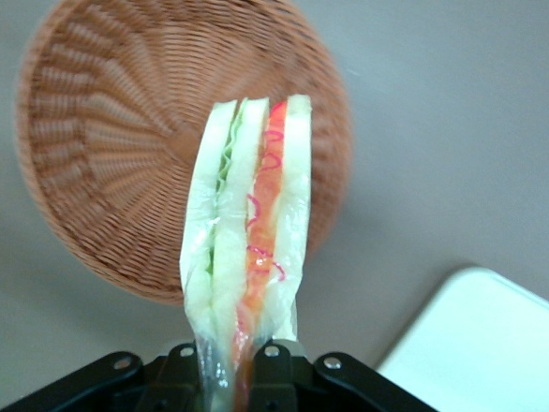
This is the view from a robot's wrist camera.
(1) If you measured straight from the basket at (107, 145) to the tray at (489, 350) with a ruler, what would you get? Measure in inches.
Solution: Just about 17.6in.
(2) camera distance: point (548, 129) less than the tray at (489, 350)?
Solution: Yes.
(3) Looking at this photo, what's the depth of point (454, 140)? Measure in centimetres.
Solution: Around 33.6cm.
